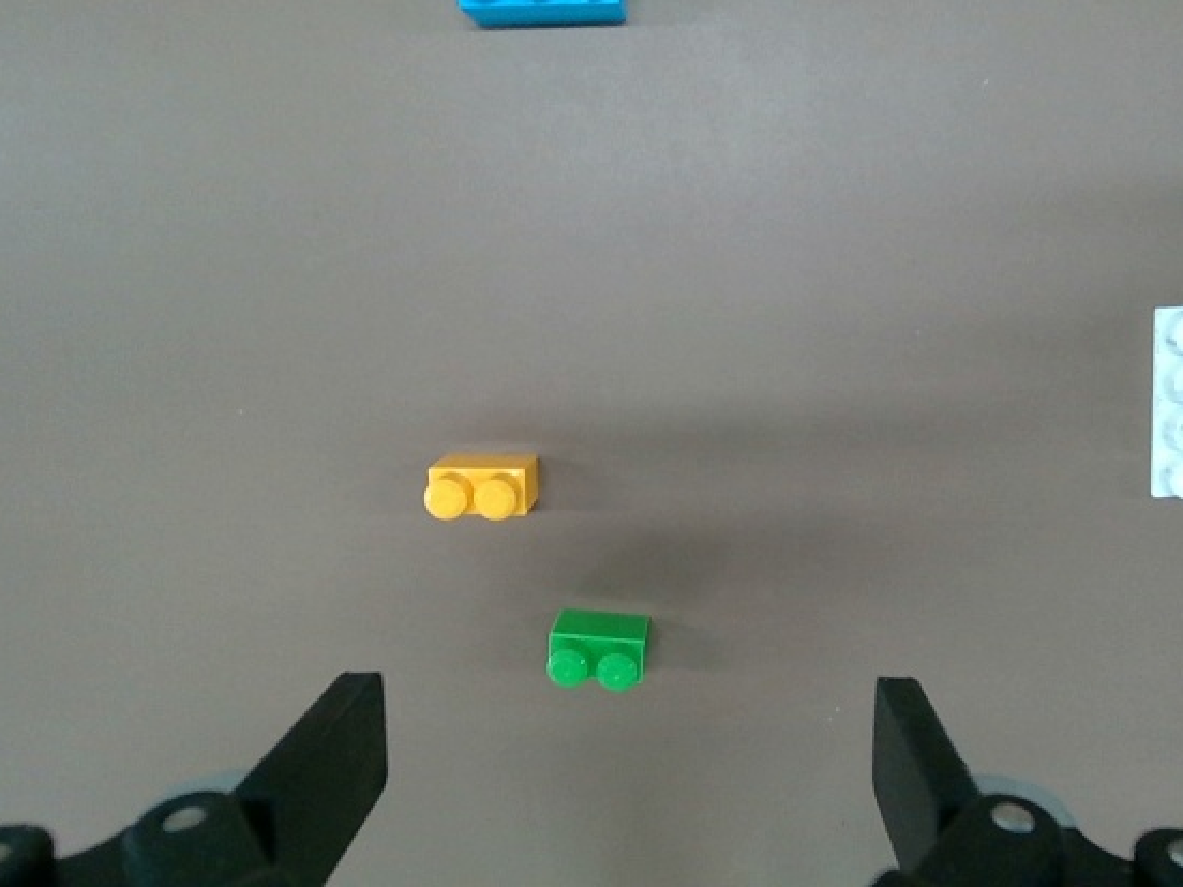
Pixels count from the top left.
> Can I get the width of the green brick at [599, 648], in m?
roughly 0.064 m
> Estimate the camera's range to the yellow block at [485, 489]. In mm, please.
Its depth is about 514 mm.
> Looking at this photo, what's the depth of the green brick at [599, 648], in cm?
It's about 53.8 cm away.
